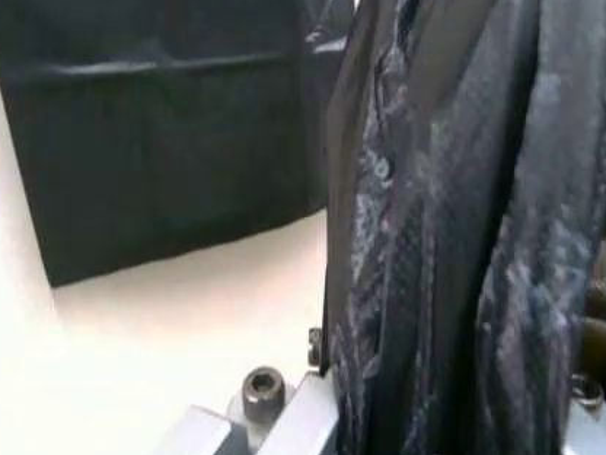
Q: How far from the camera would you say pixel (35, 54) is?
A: 0.341 m
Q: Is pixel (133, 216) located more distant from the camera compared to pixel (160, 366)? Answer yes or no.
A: No
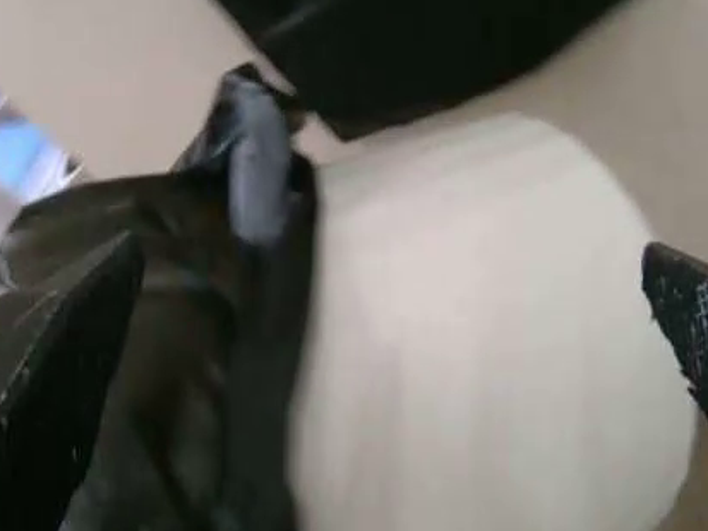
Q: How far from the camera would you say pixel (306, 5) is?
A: 0.449 m
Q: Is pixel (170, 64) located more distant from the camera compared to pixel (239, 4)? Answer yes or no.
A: Yes
